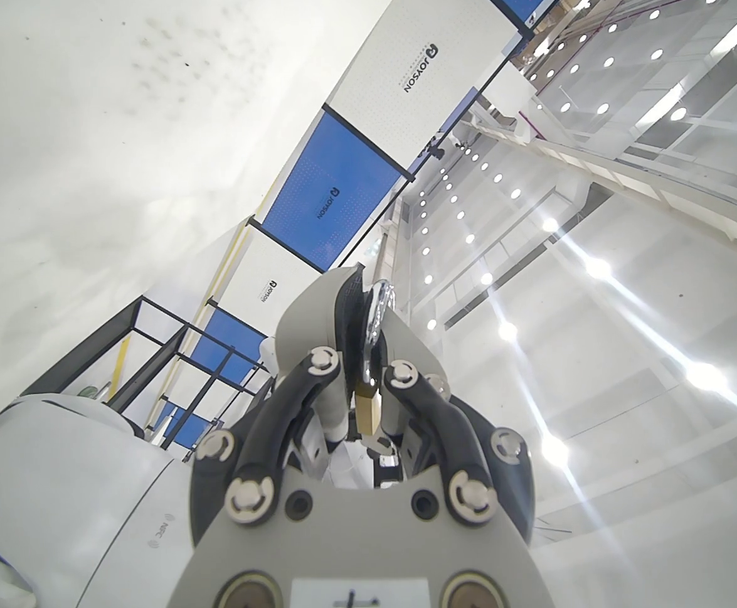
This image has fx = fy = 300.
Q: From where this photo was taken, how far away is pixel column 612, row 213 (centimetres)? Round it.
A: 795 cm
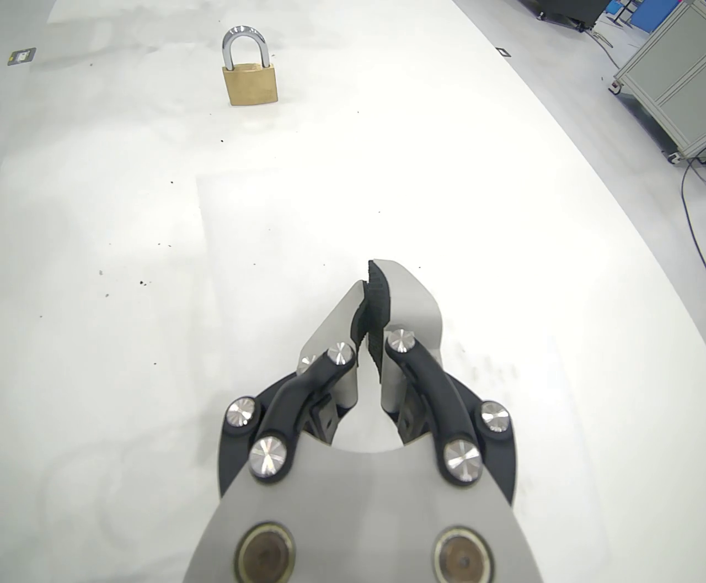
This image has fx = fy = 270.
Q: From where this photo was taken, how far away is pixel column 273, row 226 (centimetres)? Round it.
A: 21 cm
